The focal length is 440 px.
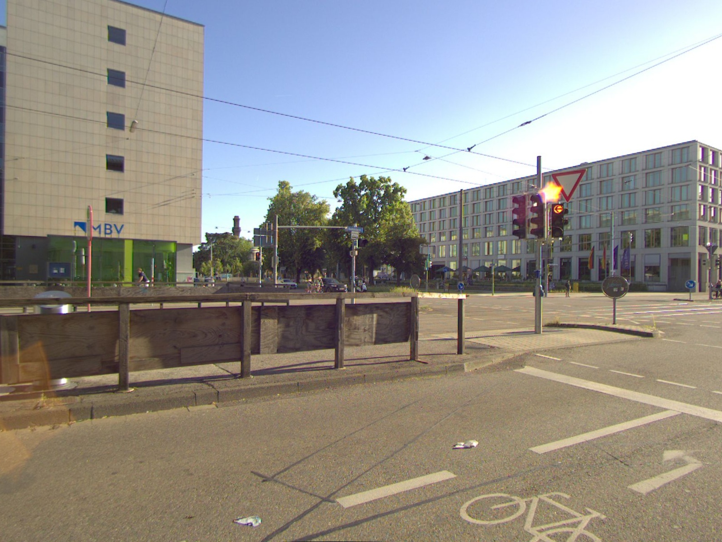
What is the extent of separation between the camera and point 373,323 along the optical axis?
689 centimetres

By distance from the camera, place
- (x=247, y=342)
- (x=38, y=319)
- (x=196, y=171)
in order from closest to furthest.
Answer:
(x=38, y=319), (x=247, y=342), (x=196, y=171)

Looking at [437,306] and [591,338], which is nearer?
[591,338]

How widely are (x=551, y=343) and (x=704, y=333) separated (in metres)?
5.56

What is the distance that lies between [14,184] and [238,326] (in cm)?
3548

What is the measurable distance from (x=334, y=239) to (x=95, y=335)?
6599 cm

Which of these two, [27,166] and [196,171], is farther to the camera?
[196,171]

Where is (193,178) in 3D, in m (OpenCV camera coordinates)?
(-14.69, -7.76, 38.20)

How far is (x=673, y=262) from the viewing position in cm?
7481

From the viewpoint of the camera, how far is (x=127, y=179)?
35232 millimetres

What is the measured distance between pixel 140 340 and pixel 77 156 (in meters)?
35.5

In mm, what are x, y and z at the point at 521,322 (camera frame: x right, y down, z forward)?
(4956, 1542, 14092)

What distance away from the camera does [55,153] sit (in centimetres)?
3252

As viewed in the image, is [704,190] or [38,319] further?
[704,190]

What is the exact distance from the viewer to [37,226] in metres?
31.9

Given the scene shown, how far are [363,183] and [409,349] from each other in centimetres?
5922

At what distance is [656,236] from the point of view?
7673 cm

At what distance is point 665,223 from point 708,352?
7960 cm

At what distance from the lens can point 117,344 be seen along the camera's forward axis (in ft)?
15.8

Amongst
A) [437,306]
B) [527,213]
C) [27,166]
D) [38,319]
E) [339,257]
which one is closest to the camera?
[38,319]

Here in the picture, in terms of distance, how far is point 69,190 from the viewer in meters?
33.0

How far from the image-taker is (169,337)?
521 centimetres

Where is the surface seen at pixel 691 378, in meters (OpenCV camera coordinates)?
(5.00, 1.57, 7.02)
